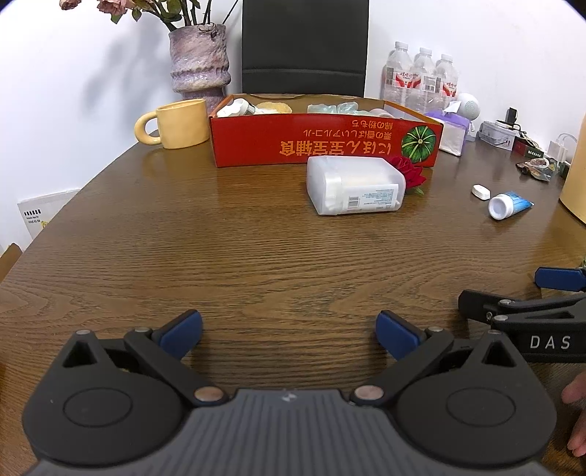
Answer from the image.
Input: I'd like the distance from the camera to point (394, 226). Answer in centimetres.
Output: 23.7 cm.
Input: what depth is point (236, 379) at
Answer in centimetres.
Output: 12.8 cm.
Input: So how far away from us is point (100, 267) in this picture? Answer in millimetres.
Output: 191 mm.
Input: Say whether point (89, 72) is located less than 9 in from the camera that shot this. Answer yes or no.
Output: No.
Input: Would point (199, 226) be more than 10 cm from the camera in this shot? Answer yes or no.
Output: Yes.
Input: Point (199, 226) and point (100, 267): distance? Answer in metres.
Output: 0.098 m.
